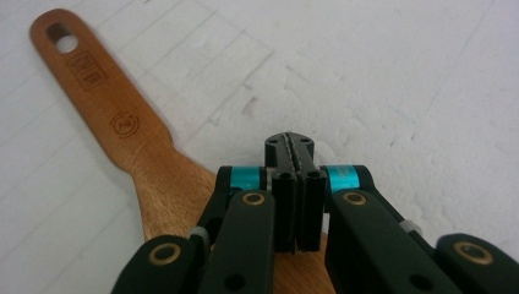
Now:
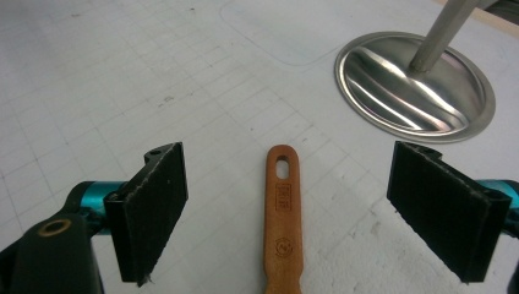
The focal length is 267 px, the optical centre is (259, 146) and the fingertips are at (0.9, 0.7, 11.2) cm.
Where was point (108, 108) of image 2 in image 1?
out of view
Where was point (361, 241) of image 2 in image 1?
[228, 128]
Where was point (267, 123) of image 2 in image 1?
out of view
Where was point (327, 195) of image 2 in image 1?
[179, 73]
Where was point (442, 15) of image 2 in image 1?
out of view
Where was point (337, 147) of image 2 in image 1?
[198, 4]
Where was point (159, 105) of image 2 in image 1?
out of view
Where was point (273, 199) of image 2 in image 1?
[74, 81]
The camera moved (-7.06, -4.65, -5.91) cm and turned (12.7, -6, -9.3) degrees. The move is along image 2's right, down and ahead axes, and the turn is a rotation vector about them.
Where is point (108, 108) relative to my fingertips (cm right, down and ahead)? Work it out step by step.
In image 1: out of view, so can't triangulate
Depth ≈ 23.7 cm
Right of the camera = (x - centre x) · depth / focal length = (108 - 259) · 23.7 / 267 = -13.4 cm
Down from the camera = (y - centre y) · depth / focal length = (108 - 146) · 23.7 / 267 = -3.4 cm
From the fingertips = (right, down, depth) - fingertips = (-13.4, -3.4, 23.7) - (0.9, 0.7, 11.2) = (-14.3, -4.1, 12.5) cm
Between the fingers? no
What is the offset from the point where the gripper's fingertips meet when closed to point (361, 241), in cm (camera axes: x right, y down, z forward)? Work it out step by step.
In image 1: (228, 128)
Lens distortion: small
Without the rotation = (228, 128) rotated by (-12.7, 6, 9.3) degrees = (254, 185)
Disparity in x = 254 - 361 = -107 px
Pixels from centre = 254 - 259 = -5 px
Depth = (focal length · move right - pixels from centre · move ahead) / disparity = (267 · (-7.06) - (-5) · (-5.91)) / (-107) = (-1885.02 - 29.55) / (-107) = -1914.57 / (-107) = 17.9 cm
Right of the camera = (x - centre x) · depth / focal length = (361 - 259) · 17.9 / 267 = 6.8 cm
Down from the camera = (y - centre y) · depth / focal length = (241 - 146) · 17.9 / 267 = 6.4 cm
From the fingertips = (right, down, depth) - fingertips = (6.8, 6.4, 17.9) - (0.9, 0.7, 11.2) = (5.9, 5.7, 6.7) cm
Between the fingers? no
